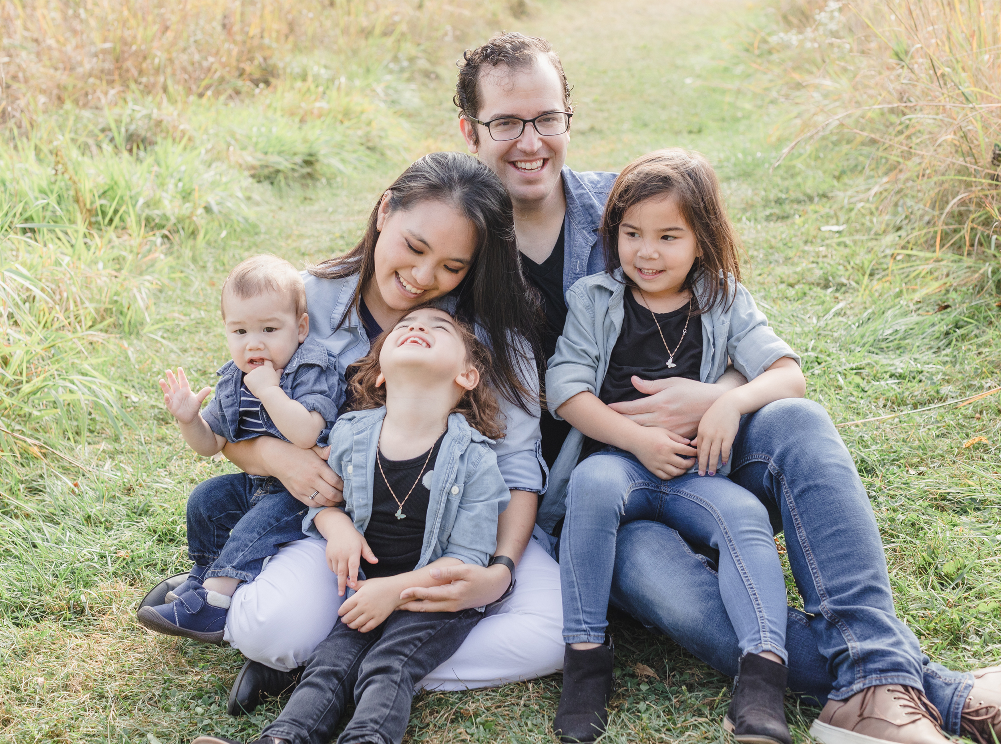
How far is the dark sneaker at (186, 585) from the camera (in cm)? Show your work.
Edges: (204, 566), (168, 603)
Real size parallel to the image plane: about 14.4 cm
Size in pixels = sqrt((204 - 168)^2 + (603 - 566)^2) = 52 px
Focal length: about 820 px
Depth = focal length * real size / size in pixels = 820 * 14.4 / 52 = 227.1 cm
